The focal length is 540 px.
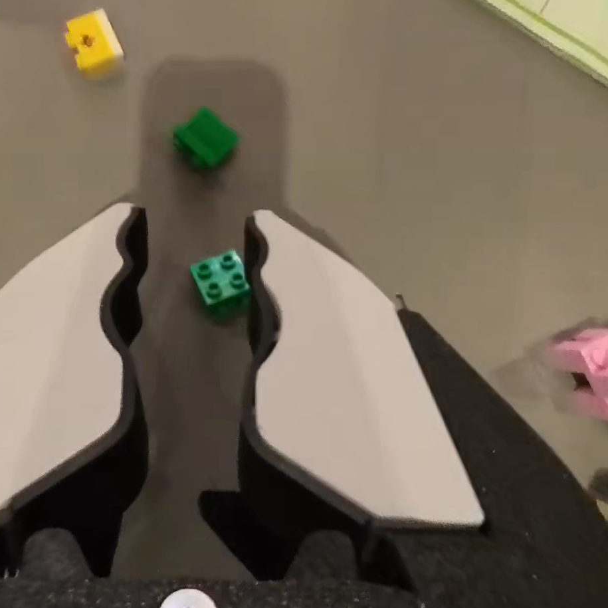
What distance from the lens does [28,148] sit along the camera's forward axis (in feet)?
0.507

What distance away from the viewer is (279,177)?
179mm

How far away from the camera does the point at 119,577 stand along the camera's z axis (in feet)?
0.528

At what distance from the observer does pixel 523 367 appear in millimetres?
201

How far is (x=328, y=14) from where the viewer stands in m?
0.185

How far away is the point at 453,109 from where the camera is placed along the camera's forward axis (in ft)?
0.647

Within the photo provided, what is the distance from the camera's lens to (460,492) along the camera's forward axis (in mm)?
73

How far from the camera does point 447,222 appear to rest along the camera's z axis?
195 mm

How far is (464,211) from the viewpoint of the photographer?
19.7 cm
